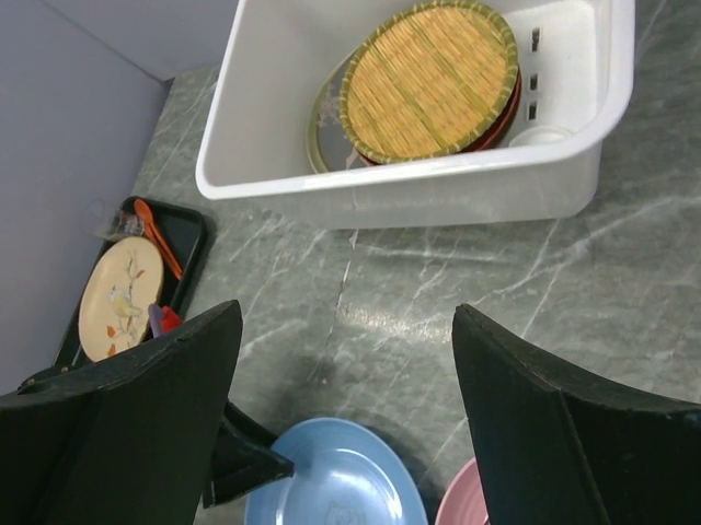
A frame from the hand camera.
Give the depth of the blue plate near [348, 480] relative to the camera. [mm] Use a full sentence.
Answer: The distance from the camera to the blue plate comes out to 411 mm.
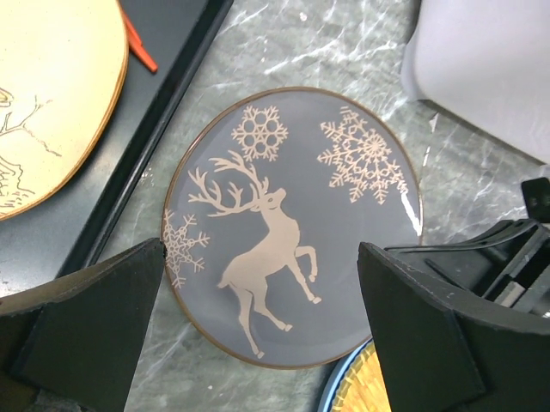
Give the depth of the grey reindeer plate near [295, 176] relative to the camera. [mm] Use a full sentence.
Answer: The distance from the camera to the grey reindeer plate comes out to 268 mm.
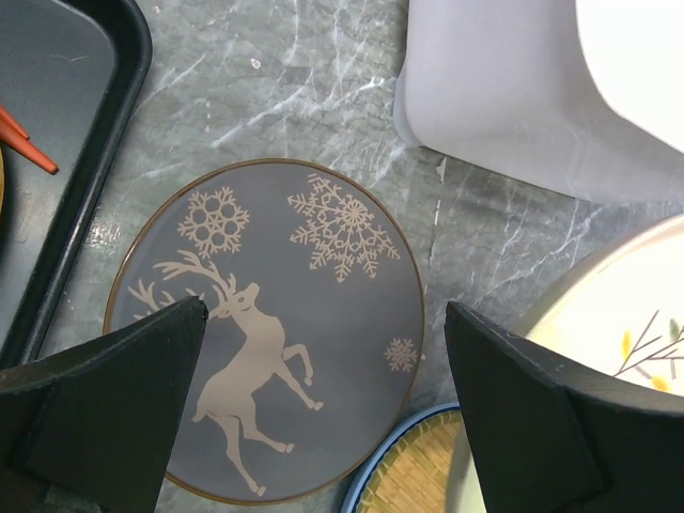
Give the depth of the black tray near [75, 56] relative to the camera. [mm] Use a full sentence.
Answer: The distance from the camera to the black tray comes out to 224 mm.
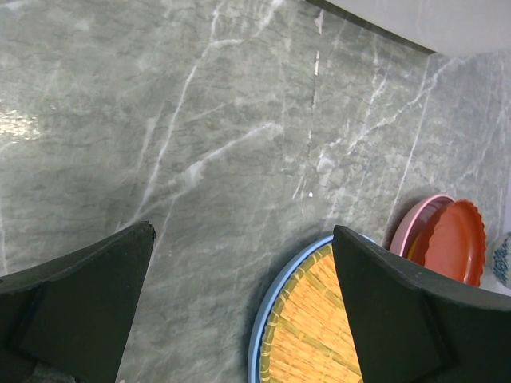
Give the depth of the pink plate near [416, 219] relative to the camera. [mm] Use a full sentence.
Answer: The distance from the camera to the pink plate comes out to 366 mm.
